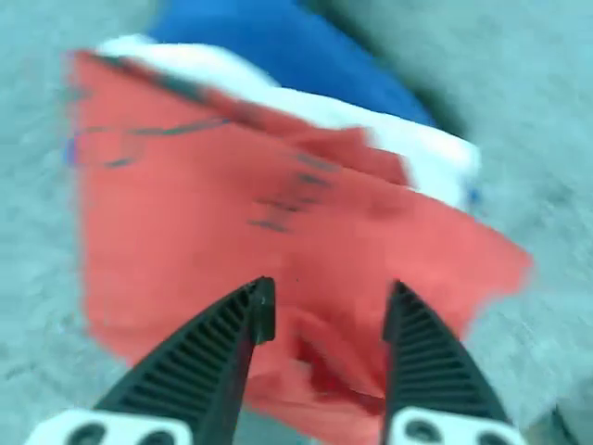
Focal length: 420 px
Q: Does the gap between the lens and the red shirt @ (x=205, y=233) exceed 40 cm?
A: nope
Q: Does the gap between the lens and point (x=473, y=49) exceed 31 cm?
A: nope
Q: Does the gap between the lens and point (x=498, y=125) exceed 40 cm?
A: nope
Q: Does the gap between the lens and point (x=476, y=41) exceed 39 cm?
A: nope
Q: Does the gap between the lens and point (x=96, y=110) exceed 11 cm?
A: yep
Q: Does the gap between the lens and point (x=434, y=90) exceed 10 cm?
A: yep
